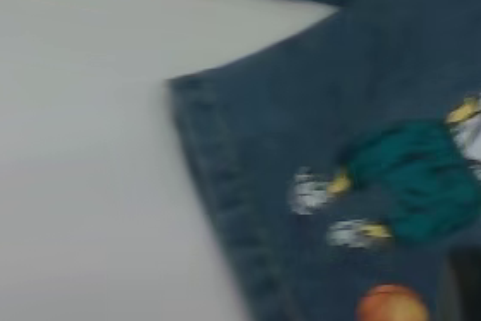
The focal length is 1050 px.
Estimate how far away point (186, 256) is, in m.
0.472
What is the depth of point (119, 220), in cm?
48.0
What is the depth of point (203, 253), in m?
0.473
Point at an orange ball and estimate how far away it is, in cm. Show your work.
Pixel: (394, 316)
Edge pixels: (358, 316), (428, 316)
Size in pixels = 428 - 358 = 70 px
Physical size ~ 3.1 cm
Distance = focal length * physical size / size in pixels = 1050 * 3.1 / 70 = 46.5 cm
